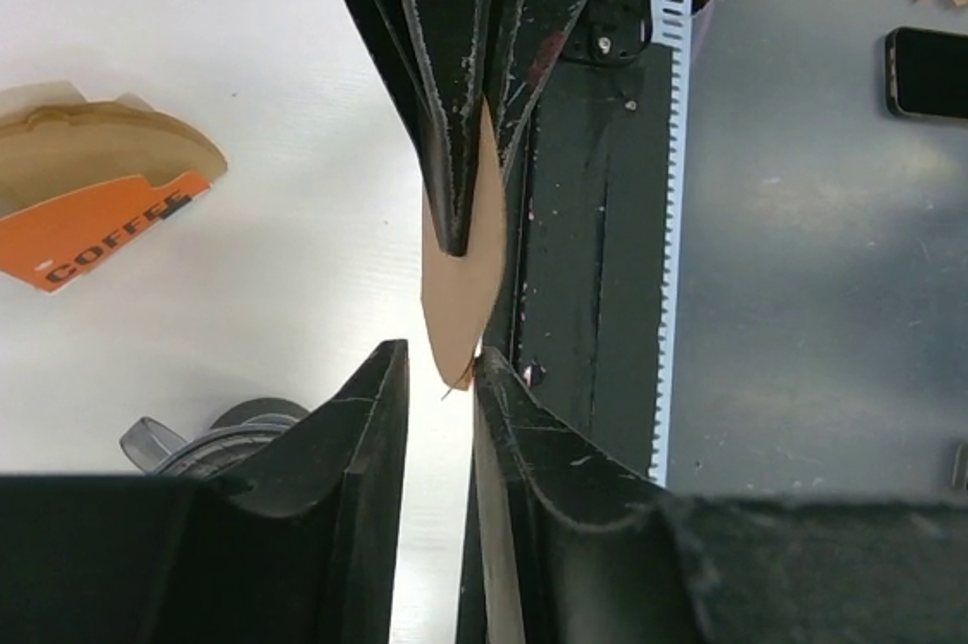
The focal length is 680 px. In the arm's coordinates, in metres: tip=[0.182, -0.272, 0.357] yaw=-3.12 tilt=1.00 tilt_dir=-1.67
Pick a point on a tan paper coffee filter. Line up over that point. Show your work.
Tan paper coffee filter: pixel (38, 155)
Going straight down, the gripper lands at: (353, 360)
Gap right in the image: about -0.184 m
Gap up in the image: about 0.116 m
Image right, in the arm's axes = (cos(yaw), sin(yaw)) = (cos(-3.12), sin(-3.12)) = (-1.000, -0.022)
Image up, in the arm's axes = (-sin(yaw), cos(yaw)) = (0.022, -1.000)
Move = gap right * image right + gap up * image up = -0.184 * (-1.000, -0.022) + 0.116 * (0.022, -1.000) = (0.187, -0.112) m
New position = tip + move = (0.182, -0.272) + (0.187, -0.112) = (0.369, -0.384) m
Length of the move = sqrt(0.187^2 + (-0.112)^2) = 0.218 m
Lined up before moving (within 0.02 m)? 0.218 >= 0.02, so no
